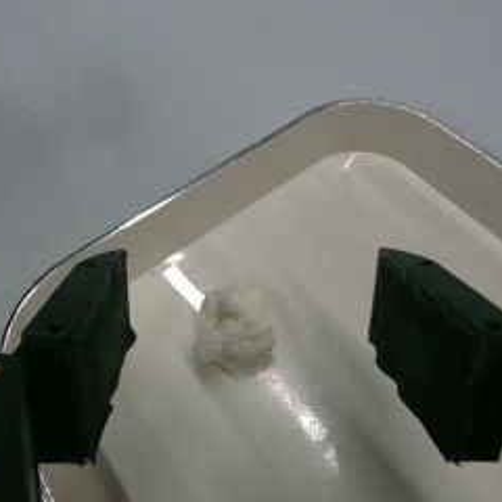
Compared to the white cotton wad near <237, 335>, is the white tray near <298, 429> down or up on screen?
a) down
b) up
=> a) down
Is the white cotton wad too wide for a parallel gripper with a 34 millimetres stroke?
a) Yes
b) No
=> b) No
